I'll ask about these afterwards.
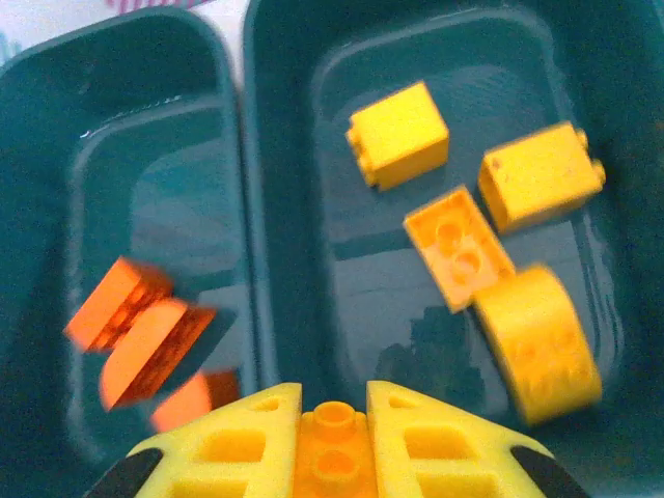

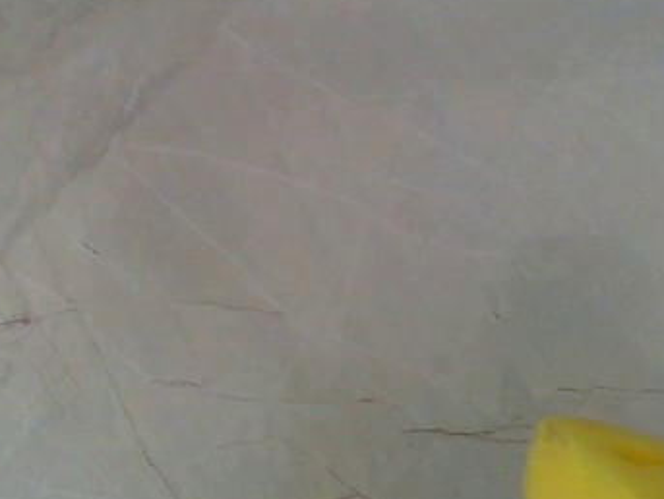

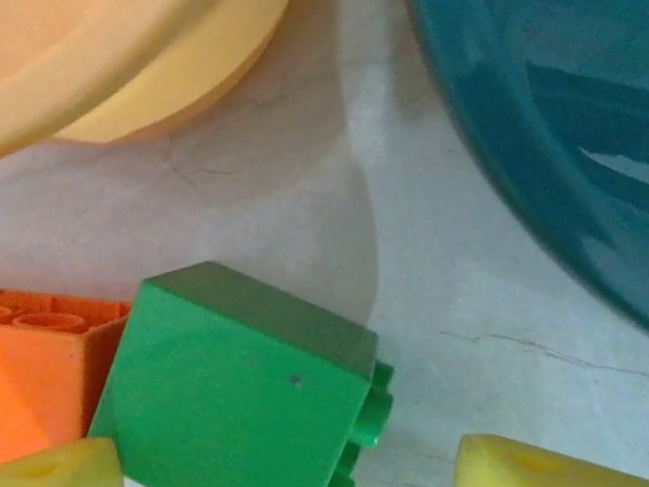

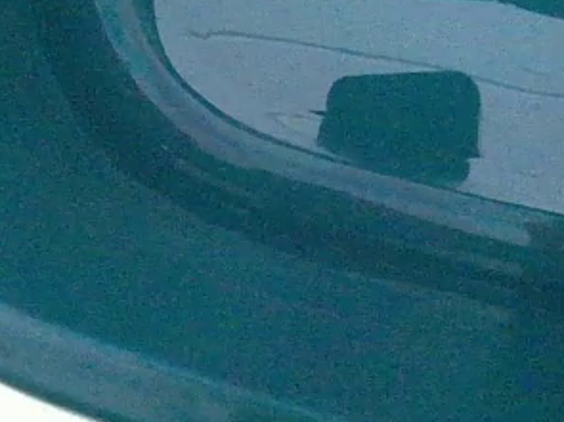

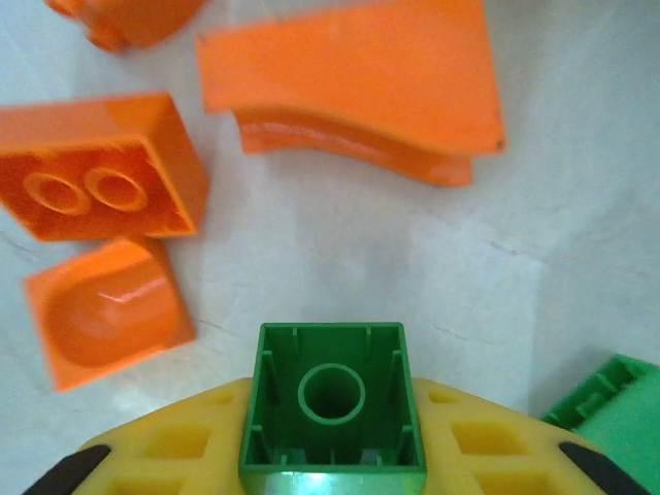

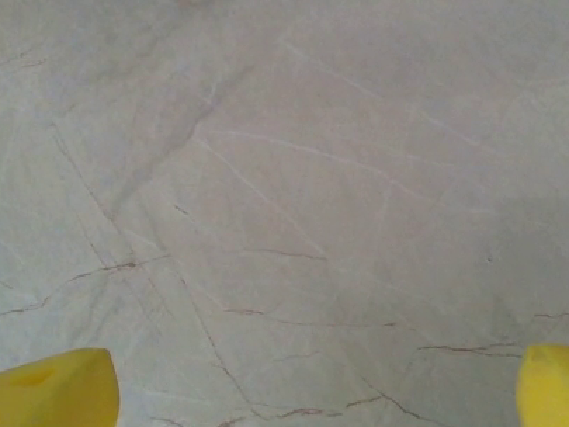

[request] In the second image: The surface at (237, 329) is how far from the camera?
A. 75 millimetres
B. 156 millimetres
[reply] B
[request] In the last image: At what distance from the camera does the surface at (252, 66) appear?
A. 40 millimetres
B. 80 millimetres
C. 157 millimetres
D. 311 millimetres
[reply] C
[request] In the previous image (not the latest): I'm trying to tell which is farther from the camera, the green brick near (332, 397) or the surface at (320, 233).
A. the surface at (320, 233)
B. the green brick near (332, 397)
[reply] A
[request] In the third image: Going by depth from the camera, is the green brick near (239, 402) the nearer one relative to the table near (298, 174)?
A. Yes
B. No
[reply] A
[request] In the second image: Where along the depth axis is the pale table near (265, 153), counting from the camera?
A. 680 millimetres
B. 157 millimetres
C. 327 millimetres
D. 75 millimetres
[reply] B
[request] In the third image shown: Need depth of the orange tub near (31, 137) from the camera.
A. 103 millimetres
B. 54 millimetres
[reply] B
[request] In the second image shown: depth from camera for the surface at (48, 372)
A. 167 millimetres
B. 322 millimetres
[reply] A
